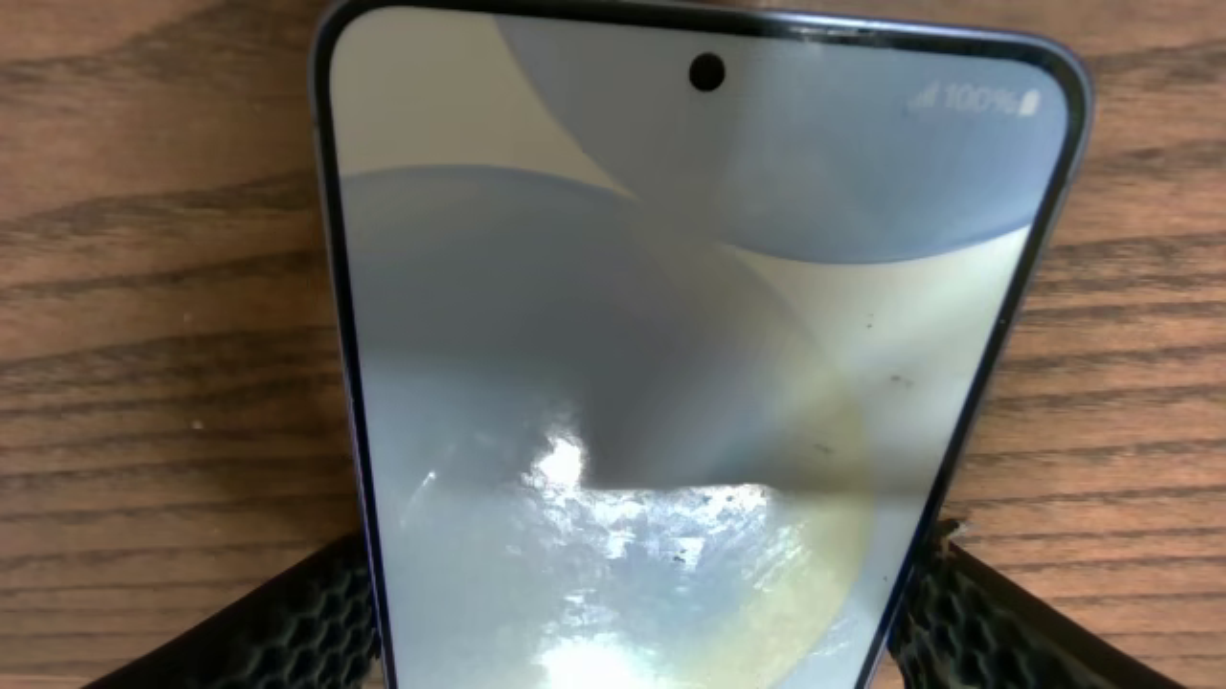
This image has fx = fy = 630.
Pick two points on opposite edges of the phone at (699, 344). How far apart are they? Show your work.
True size ≈ 7.5 cm
Edges: (343, 344), (1002, 344)
Size in pixels = 1002 - 343 = 659 px
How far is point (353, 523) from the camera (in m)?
0.09
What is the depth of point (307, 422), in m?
0.09
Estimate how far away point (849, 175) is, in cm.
6.2
